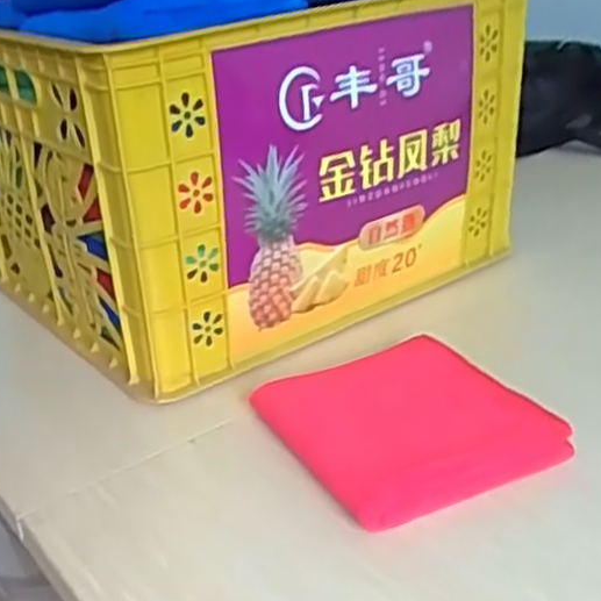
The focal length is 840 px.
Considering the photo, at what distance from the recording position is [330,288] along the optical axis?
79.1 cm

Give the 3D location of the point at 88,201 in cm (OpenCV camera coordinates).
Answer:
(-17.7, -8.3, 68.9)

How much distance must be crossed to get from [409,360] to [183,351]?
18.9cm

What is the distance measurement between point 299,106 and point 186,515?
0.34 meters

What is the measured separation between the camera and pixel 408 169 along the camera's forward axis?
2.680ft

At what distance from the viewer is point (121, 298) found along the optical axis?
676mm

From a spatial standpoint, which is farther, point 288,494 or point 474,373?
point 474,373

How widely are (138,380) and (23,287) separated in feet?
0.94

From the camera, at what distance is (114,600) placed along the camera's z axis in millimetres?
502

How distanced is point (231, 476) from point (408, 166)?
14.55 inches

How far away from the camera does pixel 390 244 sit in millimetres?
837

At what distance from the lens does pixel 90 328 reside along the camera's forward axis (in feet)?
2.52

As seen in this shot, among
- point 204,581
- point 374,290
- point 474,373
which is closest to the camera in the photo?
point 204,581

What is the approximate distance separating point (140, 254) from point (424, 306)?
33.6cm

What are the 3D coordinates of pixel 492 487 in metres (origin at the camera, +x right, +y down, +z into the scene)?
(0.127, 0.124, 0.571)

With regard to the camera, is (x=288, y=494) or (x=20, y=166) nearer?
(x=288, y=494)

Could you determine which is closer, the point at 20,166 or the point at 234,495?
the point at 234,495

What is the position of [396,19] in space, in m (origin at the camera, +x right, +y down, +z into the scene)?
(0.087, -0.254, 0.758)

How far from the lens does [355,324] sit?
824 millimetres

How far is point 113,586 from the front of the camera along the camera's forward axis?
1.686 feet

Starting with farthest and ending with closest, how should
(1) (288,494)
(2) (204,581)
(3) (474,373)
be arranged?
1. (3) (474,373)
2. (1) (288,494)
3. (2) (204,581)

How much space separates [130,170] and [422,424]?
283 mm

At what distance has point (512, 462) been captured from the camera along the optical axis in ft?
1.92
